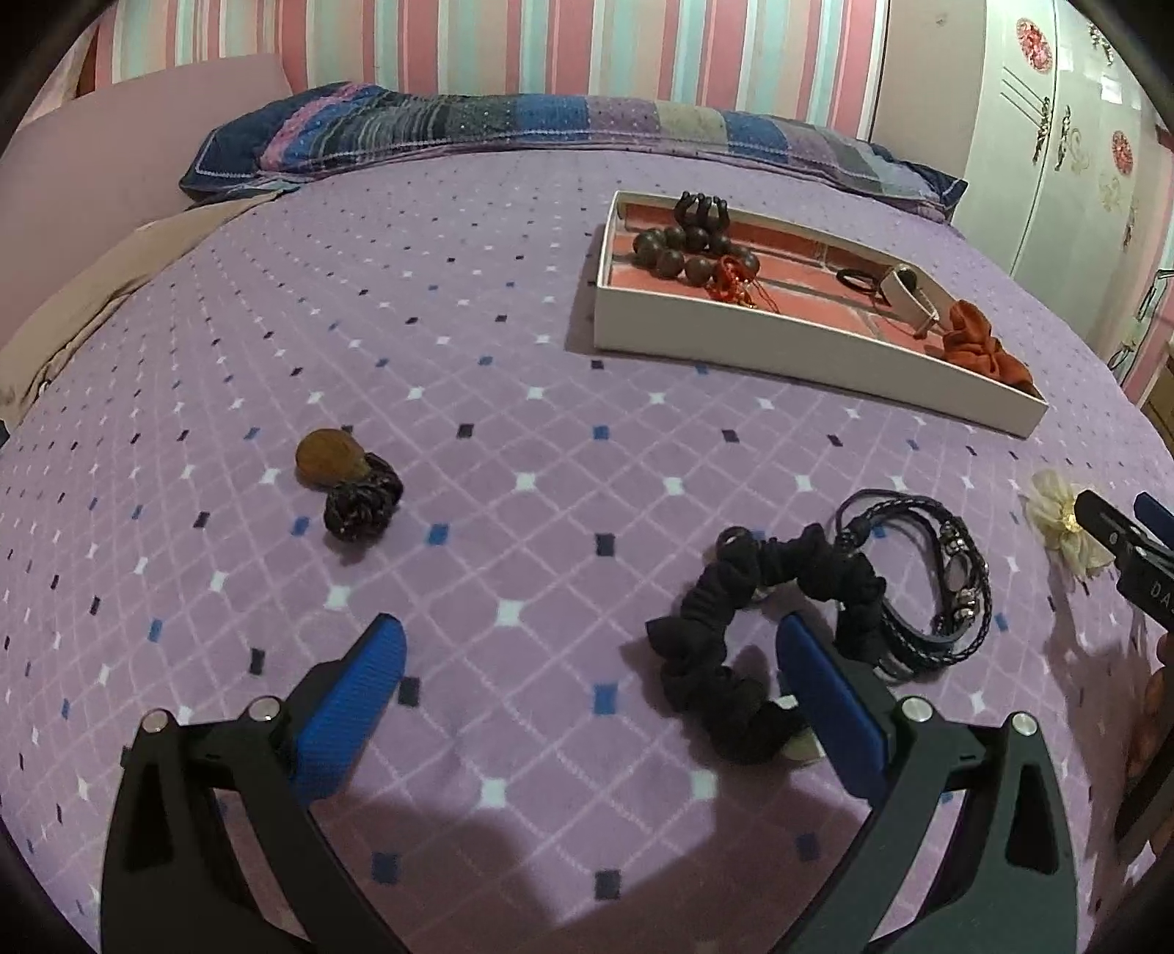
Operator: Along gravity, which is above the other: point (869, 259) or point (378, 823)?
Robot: Point (869, 259)
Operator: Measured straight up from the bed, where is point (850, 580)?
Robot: 0.9 in
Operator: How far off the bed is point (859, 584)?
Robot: 0.9 in
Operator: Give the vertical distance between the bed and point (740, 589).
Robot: 0.7 in
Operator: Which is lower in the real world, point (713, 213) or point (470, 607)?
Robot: Point (470, 607)
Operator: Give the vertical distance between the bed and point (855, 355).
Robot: 0.9 in
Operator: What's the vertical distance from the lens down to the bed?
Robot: 4.8 in
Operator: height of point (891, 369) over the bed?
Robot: 0.8 in
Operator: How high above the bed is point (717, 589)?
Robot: 0.7 in
